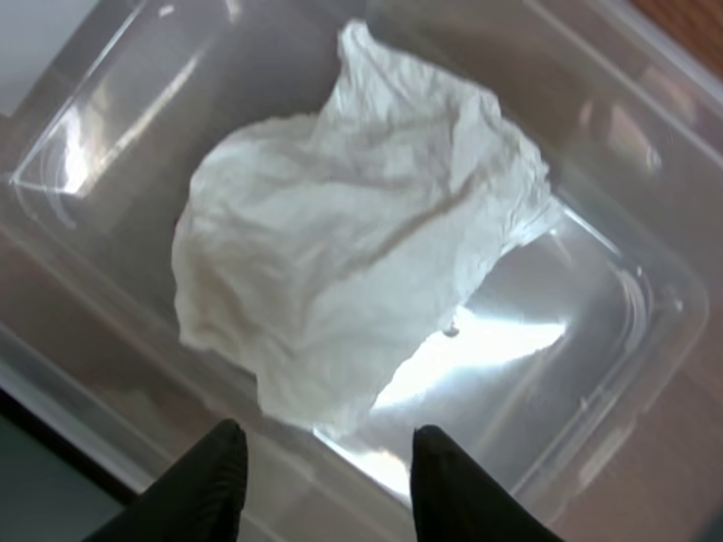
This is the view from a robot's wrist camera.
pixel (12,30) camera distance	17.2 centimeters
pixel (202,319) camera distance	19.6 centimeters
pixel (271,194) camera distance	19.7 centimeters
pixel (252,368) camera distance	19.6 centimeters
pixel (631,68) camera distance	24.6 centimeters
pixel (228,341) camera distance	19.5 centimeters
